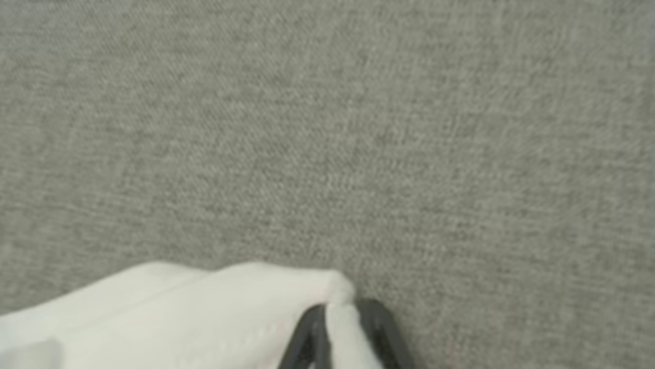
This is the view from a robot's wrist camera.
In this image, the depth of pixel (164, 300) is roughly 10 centimetres.
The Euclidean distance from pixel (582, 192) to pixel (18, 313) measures 10 centimetres.
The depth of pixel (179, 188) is 11 centimetres.
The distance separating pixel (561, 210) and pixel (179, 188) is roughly 7 centimetres.
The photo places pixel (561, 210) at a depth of 10 centimetres.
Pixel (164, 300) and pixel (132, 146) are 3 centimetres apart.
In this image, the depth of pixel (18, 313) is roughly 11 centimetres.
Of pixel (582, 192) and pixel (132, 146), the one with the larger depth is pixel (132, 146).
